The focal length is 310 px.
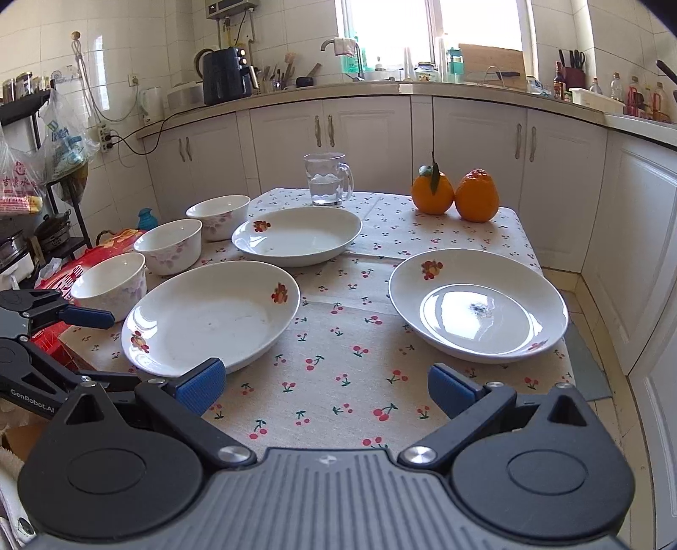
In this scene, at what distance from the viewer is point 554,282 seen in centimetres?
118.9

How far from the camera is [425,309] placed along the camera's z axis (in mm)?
301

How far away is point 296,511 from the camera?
0.04m

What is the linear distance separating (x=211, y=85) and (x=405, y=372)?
1.64m

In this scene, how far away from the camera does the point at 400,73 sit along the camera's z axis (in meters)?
1.37

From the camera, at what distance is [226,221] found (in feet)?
1.52

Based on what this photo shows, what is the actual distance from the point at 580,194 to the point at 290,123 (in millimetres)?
1298

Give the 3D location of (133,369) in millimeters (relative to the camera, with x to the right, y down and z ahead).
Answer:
(-189, 76, 257)

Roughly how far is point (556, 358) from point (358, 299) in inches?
8.40

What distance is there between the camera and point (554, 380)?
209 mm

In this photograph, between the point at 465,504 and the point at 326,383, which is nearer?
the point at 465,504

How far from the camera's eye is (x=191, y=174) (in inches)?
63.36

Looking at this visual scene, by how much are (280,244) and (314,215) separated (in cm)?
8.1

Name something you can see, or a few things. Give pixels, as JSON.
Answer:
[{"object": "glass mug", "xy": [328, 180]}]

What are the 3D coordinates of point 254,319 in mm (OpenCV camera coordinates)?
(-74, 28, 308)

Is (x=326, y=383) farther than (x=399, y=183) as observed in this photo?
No

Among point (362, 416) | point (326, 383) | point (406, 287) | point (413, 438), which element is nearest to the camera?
point (413, 438)

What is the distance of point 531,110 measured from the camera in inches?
34.00
